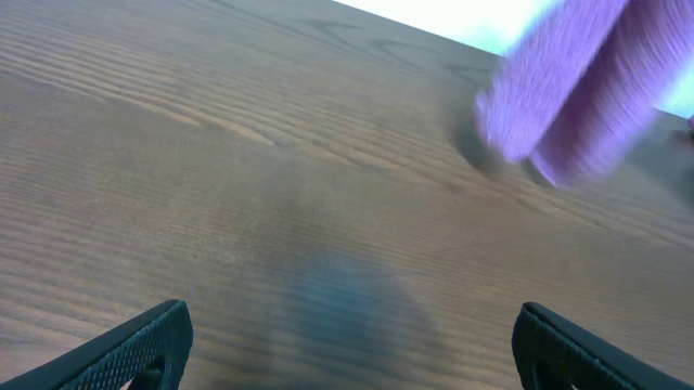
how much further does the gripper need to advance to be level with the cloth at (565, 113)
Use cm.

24.3cm

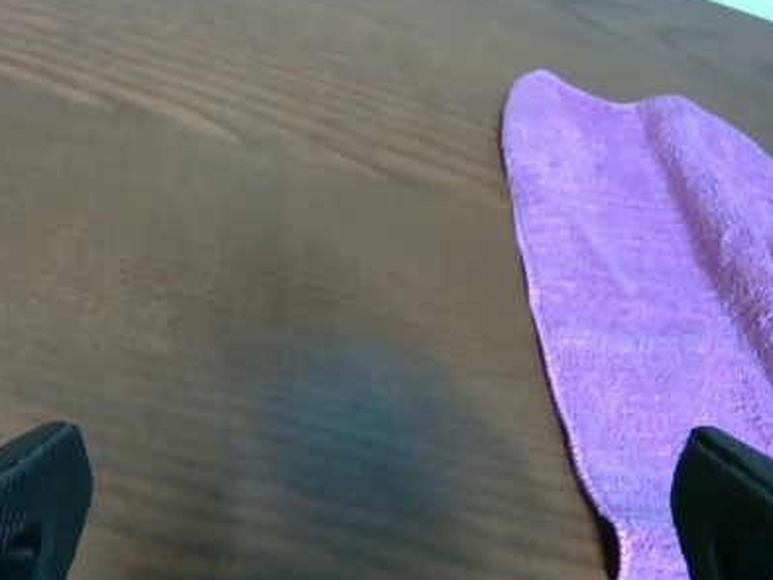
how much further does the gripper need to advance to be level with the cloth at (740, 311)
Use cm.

20.6cm

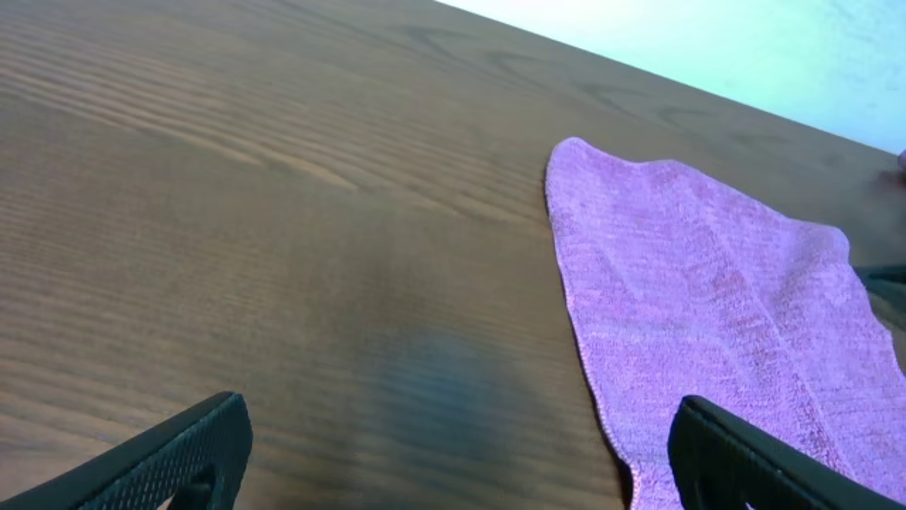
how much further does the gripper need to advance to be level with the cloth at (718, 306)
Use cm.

21.5cm

